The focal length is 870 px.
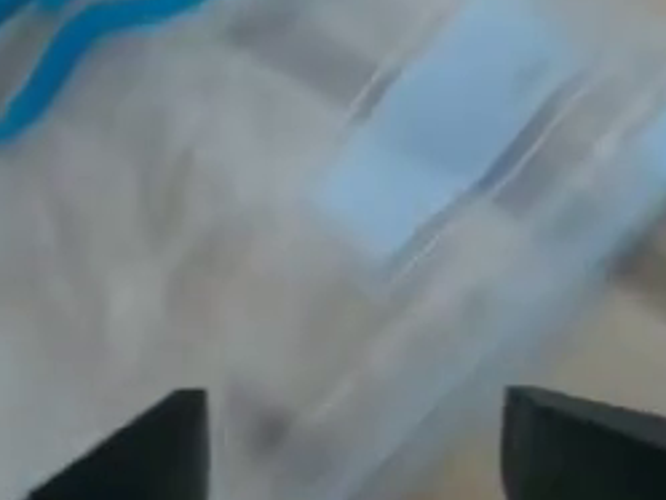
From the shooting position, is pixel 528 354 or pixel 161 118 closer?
pixel 528 354

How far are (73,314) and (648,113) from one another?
10.5 cm

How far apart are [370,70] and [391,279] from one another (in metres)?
0.037

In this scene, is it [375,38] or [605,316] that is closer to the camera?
[605,316]

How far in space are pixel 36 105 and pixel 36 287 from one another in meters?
0.038

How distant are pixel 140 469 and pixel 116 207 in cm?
9.3

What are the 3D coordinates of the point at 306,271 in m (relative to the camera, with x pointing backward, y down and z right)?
(-0.148, 0.004, -0.005)

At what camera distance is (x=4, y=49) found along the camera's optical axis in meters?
0.180

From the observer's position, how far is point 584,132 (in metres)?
0.139

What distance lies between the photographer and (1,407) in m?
0.160

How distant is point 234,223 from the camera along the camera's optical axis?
6.06 inches

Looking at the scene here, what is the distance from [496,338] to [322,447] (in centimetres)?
3.3

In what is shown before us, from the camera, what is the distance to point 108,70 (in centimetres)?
17.0

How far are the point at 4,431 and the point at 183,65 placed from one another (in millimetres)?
77

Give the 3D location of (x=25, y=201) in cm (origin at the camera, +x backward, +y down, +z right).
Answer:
(-16.9, -1.0, -6.1)

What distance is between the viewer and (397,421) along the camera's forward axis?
13.7cm

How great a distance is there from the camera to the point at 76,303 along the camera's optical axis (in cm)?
16.0

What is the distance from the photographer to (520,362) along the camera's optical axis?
134mm

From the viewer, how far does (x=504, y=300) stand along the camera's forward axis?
13.7cm

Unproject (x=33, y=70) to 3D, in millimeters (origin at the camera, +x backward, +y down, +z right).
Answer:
(-176, -37, -62)

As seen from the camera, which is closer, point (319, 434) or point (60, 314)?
point (319, 434)
